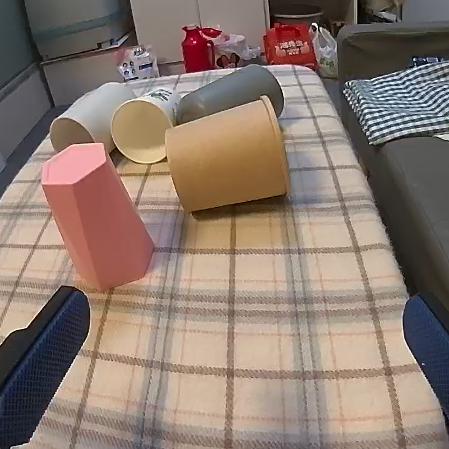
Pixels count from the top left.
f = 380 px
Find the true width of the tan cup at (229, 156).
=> Approximately 8.8cm.
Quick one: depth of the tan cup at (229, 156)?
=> Approximately 28.3cm.
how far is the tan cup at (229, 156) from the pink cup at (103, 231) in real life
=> Approximately 10.7cm.
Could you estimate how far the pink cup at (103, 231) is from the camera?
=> Approximately 24.1cm.
